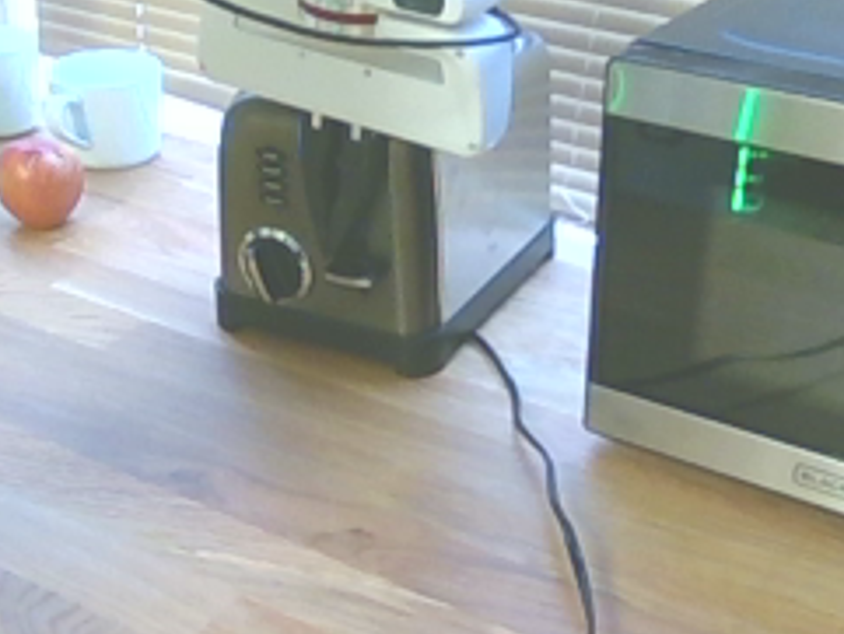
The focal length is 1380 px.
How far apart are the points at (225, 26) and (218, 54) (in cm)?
1.9
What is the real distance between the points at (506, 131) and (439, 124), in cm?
3.8
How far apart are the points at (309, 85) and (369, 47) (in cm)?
4.9
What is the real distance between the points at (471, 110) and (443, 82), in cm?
2.2
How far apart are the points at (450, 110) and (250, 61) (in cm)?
13.6
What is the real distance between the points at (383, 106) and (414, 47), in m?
0.042
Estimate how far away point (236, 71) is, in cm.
83.1
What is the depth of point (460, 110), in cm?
76.8
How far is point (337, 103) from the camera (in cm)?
80.5
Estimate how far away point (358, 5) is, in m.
0.760
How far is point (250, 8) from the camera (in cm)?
80.9
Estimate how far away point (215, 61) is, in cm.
83.5
